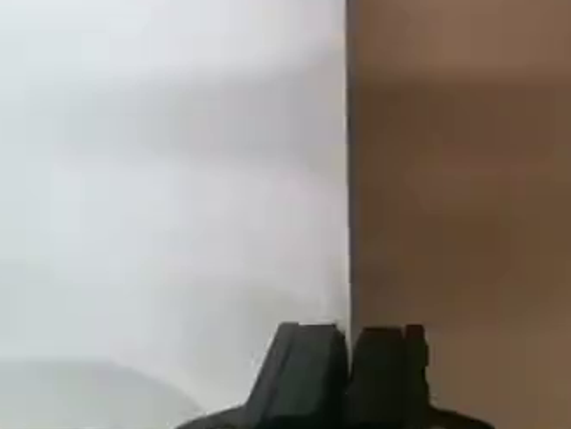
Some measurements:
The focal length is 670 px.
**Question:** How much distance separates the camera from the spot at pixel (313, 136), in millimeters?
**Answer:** 263

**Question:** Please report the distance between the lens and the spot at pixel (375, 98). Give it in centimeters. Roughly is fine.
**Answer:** 25

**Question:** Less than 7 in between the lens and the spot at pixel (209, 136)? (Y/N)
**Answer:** N

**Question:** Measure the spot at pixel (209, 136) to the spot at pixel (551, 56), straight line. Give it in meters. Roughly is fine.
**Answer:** 0.14

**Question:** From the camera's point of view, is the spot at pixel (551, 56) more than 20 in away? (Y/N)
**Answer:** N

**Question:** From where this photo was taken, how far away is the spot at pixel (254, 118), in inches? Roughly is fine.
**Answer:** 10

